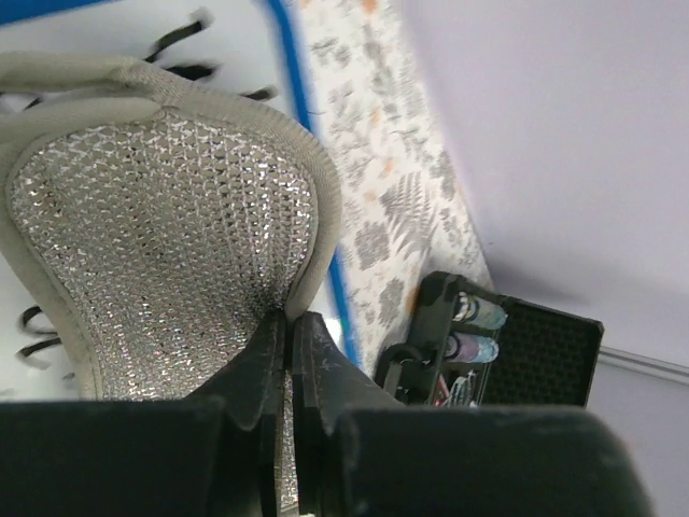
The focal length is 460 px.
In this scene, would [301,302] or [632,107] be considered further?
[632,107]

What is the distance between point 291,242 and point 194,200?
29 mm

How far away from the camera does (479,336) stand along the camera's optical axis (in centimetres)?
67.1

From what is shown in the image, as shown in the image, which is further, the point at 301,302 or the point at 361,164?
the point at 361,164

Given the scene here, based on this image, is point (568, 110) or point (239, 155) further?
point (568, 110)

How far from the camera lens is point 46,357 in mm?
237

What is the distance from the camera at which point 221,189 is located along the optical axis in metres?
0.122

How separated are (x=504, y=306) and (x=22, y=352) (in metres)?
0.672

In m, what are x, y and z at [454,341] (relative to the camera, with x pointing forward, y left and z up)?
(0.593, -0.136, -0.105)

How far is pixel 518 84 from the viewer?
500 mm

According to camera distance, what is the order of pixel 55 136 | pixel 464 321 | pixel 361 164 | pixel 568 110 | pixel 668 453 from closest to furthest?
pixel 55 136 < pixel 361 164 < pixel 568 110 < pixel 464 321 < pixel 668 453

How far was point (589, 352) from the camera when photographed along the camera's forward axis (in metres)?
0.817

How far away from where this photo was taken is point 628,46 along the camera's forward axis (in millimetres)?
421

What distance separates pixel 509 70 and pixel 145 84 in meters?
0.463

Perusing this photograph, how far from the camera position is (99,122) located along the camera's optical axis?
111 millimetres

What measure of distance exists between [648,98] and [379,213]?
27.1 centimetres

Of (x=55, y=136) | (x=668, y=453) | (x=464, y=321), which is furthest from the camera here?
(x=668, y=453)

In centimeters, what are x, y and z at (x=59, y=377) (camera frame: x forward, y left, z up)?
(24.4, 16.0, -6.7)

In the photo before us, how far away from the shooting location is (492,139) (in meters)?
0.590

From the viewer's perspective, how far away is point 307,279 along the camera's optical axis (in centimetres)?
13.6

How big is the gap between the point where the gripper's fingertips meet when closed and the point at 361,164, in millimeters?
329

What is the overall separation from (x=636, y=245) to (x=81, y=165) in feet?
2.330

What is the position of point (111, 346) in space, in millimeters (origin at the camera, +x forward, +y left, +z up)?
(146, 77, -29)

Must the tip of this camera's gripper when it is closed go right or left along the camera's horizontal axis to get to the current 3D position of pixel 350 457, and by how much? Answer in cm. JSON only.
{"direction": "right", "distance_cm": 1.6}

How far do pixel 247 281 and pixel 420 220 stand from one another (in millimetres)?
468

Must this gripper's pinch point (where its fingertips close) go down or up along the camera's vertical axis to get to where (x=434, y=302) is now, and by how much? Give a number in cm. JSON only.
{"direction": "down", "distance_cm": 3.4}

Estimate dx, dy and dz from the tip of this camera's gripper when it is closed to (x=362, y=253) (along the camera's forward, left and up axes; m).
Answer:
(0.337, -0.033, 0.025)
